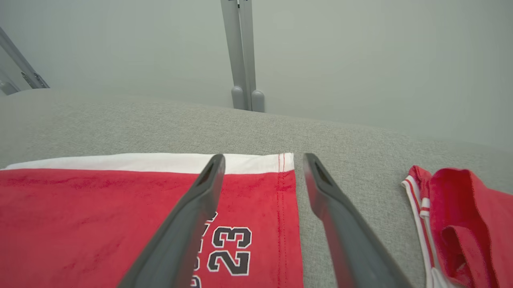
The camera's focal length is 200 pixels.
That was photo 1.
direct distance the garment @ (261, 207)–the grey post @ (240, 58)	0.478 m
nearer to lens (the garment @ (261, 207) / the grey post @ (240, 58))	the garment
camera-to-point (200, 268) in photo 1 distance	0.147 m
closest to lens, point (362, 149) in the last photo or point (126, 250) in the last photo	point (126, 250) in the last photo
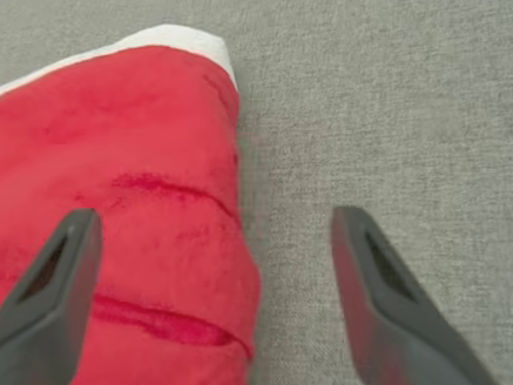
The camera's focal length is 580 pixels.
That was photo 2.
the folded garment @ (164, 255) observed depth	0.163 m
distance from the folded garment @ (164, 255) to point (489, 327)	0.091 m
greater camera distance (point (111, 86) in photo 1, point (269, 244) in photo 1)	point (111, 86) in photo 1
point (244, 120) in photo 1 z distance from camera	0.309 m
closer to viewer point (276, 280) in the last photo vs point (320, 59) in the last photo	point (276, 280) in the last photo
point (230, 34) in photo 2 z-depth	0.264 m
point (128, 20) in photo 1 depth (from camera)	0.570 m
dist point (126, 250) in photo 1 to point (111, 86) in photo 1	0.866 m
